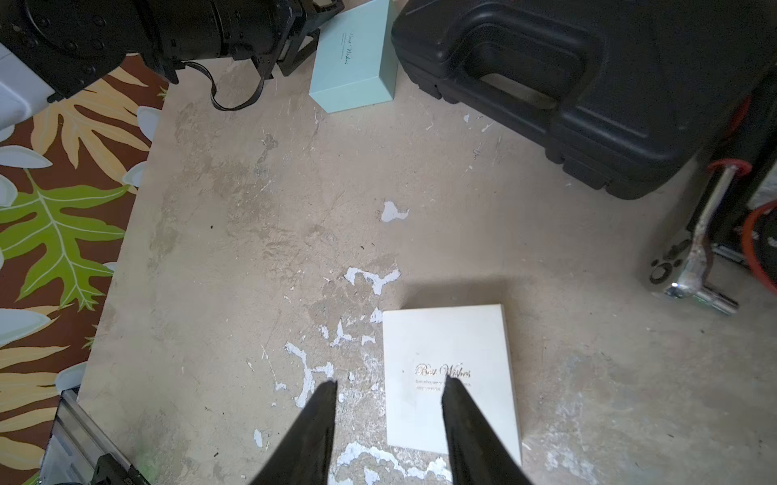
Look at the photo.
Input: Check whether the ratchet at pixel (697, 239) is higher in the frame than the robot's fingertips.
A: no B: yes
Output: B
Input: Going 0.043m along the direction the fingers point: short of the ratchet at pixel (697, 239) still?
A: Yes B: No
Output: A
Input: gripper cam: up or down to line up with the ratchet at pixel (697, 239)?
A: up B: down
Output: A
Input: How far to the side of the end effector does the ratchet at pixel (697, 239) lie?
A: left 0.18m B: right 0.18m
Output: B
